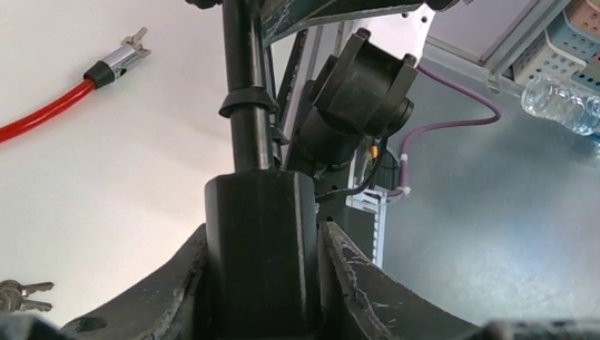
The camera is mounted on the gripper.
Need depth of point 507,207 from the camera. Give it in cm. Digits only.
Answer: 59.8
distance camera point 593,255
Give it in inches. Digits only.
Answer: 23.7
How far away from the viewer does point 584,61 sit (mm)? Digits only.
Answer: 705
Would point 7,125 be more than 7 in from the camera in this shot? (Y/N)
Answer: Y.
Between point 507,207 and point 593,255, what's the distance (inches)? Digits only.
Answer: 4.9
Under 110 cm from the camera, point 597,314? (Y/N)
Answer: Y.
